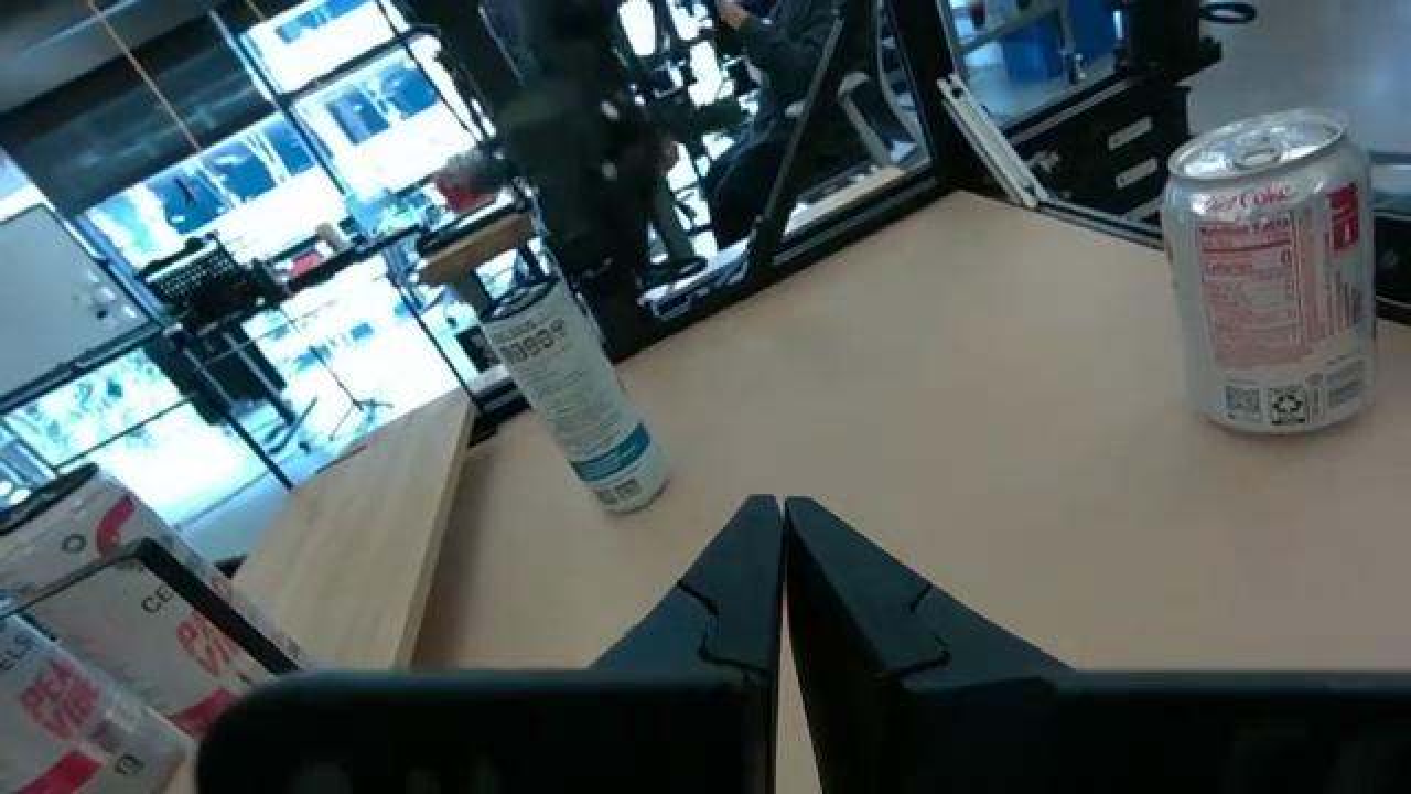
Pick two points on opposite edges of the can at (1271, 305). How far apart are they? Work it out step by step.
Actual size ≈ 13.2 cm
Edges: (1262, 115), (1278, 432)
Size in pixels = √((1278 − 1262)² + (432 − 115)²) = 317 px
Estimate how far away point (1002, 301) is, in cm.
52.1
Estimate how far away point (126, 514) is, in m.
0.314
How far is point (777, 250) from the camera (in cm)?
73.0
